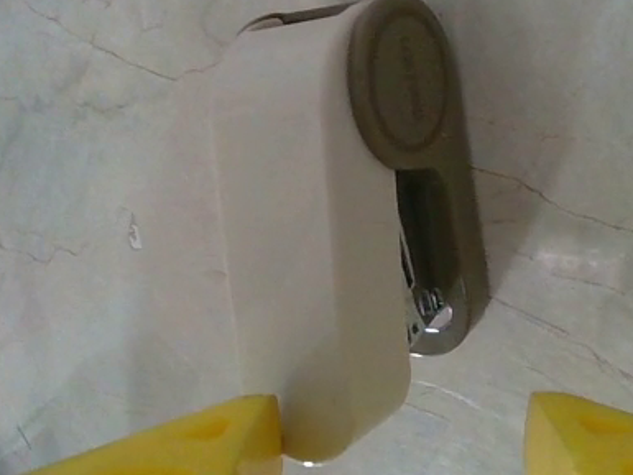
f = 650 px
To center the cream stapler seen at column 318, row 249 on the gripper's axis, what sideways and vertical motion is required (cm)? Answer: left: 1.1cm and up: 2.6cm
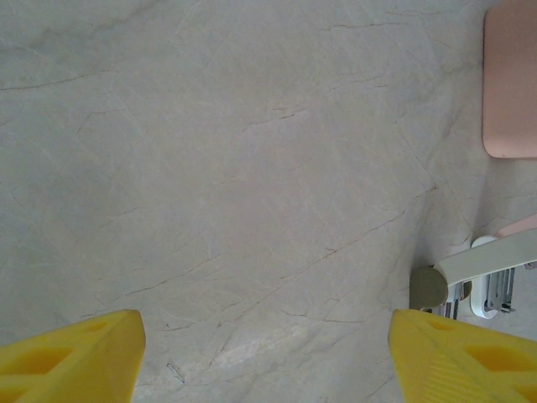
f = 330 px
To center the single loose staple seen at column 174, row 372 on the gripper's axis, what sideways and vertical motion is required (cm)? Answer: left: 4.2cm and down: 6.3cm
